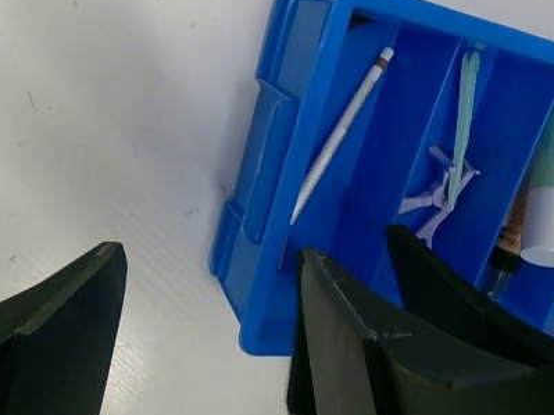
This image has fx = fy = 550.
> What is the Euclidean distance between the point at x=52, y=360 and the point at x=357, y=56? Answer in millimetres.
291 millimeters
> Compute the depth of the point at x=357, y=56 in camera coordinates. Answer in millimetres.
341 millimeters
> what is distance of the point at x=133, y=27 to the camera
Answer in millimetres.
289 millimeters
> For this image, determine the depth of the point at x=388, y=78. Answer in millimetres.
351 millimeters
